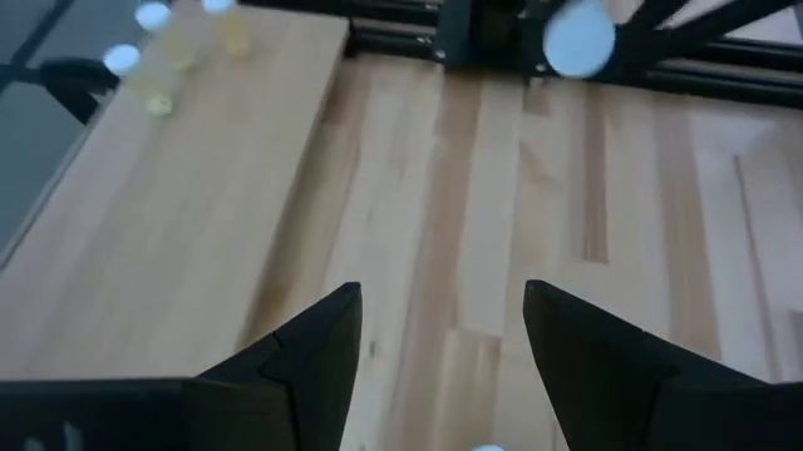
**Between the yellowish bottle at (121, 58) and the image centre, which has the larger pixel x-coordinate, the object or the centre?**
The centre.

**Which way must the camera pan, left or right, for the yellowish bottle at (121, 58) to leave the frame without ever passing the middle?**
Right.

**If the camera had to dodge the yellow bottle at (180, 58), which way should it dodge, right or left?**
Right.

